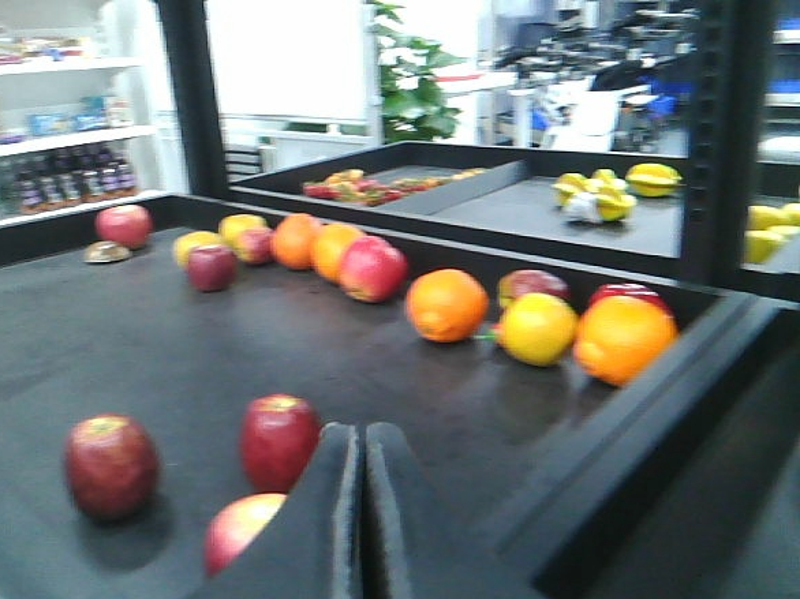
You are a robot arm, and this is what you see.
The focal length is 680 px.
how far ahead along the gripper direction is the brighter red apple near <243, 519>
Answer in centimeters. 25.8 cm
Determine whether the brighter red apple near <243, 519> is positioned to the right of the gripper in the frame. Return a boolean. False
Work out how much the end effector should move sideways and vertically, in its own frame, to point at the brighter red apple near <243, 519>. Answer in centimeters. Left 7.2 cm and down 21.5 cm
